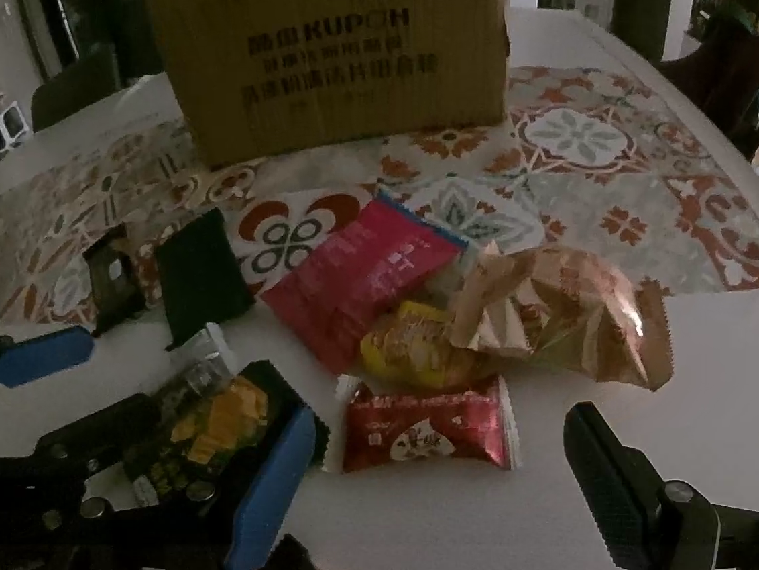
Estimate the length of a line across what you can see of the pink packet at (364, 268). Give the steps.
Physical span: about 7.4 cm
Edges: (299, 340), (412, 216)
Span in pixels = sqrt((412 - 299)^2 + (340 - 216)^2) = 168 px
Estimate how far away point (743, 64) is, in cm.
38.1
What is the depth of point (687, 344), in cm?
15.6
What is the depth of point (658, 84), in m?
0.324
